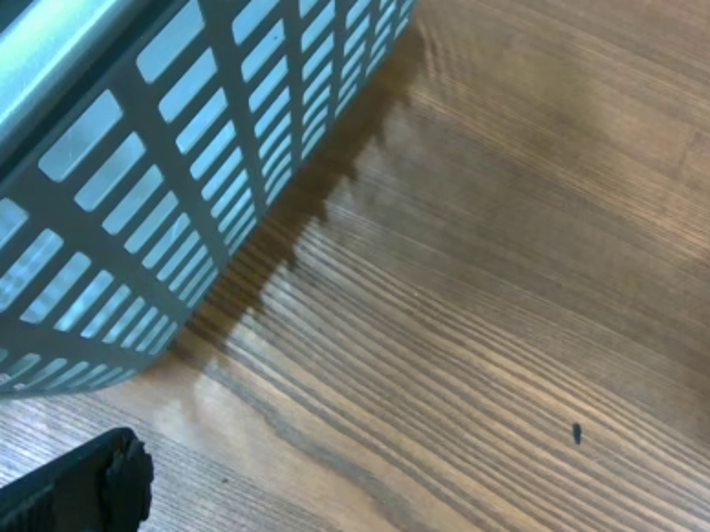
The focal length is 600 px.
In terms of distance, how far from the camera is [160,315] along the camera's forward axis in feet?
0.995

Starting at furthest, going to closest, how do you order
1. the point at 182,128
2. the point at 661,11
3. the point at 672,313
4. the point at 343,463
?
the point at 661,11
the point at 672,313
the point at 343,463
the point at 182,128

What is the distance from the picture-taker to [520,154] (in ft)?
1.392

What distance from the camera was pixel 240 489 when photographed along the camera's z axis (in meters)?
0.361

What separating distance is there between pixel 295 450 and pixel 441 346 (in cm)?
10.9

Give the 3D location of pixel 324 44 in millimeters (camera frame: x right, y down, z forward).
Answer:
(-13, -102, 276)

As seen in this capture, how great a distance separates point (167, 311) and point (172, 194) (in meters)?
0.097

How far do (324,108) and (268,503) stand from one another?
0.757 ft

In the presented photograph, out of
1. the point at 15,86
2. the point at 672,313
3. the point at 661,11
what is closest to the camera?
the point at 15,86

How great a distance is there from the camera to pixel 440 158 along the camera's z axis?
42.3 cm

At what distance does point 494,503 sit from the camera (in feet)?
1.163

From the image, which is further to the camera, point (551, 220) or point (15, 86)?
point (551, 220)

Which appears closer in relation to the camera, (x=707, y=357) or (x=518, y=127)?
(x=707, y=357)

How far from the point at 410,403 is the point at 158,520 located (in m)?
0.157

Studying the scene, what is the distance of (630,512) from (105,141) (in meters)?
0.351

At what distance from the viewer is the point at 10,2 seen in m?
0.415

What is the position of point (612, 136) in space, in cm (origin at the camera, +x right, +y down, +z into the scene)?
(19.7, -10.0, 42.9)

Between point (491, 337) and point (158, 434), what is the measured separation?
0.210 m

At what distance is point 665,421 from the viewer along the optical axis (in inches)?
14.38

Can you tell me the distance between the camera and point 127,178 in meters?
0.196

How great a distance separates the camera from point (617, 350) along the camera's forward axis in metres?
0.380

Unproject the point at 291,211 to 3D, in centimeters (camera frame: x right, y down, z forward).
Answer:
(-4.1, -3.7, 41.1)

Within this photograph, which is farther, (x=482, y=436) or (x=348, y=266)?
(x=348, y=266)
